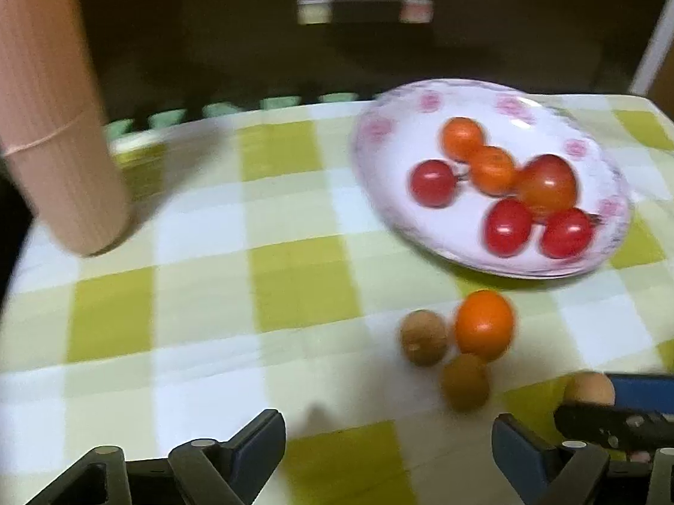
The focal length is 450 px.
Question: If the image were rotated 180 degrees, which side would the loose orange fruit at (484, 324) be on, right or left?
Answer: left

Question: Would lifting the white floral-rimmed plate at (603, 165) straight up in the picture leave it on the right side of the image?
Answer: yes

